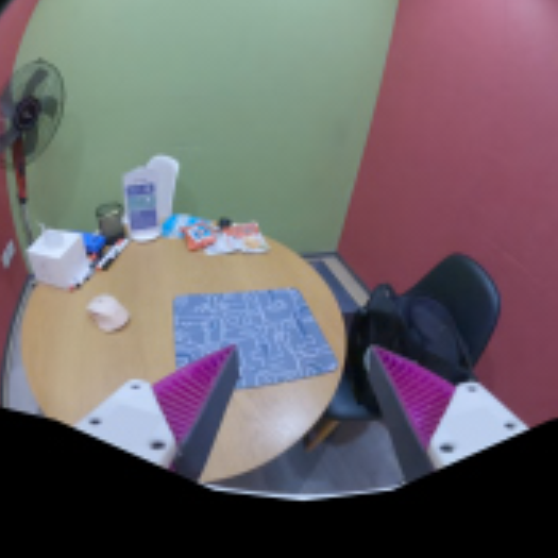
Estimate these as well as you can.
what's the real distance the white mouse seen at (106, 307) to point (454, 180)
Measure in millimetres. Number only. Write "N/A" for anything that's not in the picture.
=> 1481
What is the Euclidean distance between point (374, 65) and the bag seen at (425, 323) (millimetres)? Number only. Write "N/A" for anything that's not in the picture.
=> 1611
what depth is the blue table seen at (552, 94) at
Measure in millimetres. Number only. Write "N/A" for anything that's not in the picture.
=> N/A
Where in the image do you see the blue patterned mouse mat, and how far from the camera (in millimetres)? Write "N/A" for anything that's not in the picture.
=> (256, 330), 568 millimeters
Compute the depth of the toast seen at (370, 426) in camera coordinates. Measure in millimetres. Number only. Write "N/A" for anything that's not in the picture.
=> N/A
